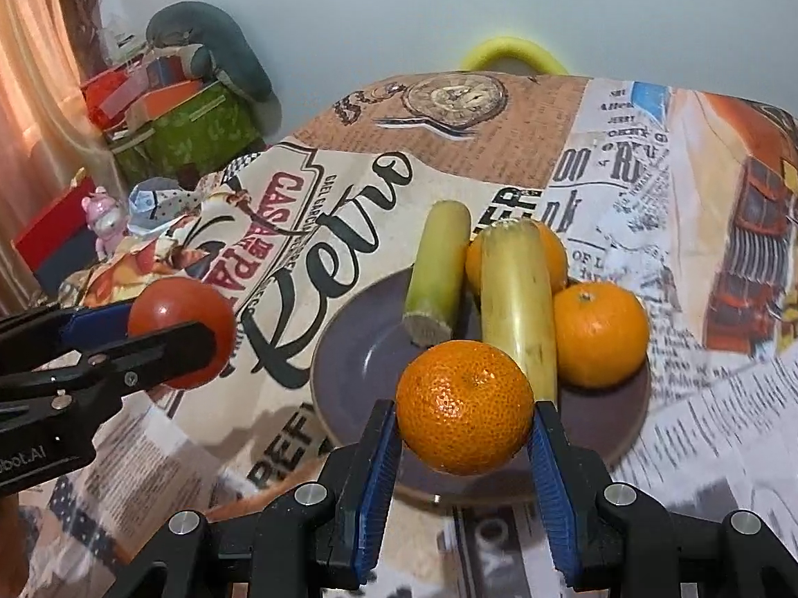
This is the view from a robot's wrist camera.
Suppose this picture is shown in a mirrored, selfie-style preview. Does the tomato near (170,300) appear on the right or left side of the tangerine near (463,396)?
right

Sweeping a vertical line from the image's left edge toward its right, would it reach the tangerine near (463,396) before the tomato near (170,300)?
no

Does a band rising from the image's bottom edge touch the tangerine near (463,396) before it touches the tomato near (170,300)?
yes

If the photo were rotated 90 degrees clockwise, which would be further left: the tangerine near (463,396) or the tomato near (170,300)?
the tangerine

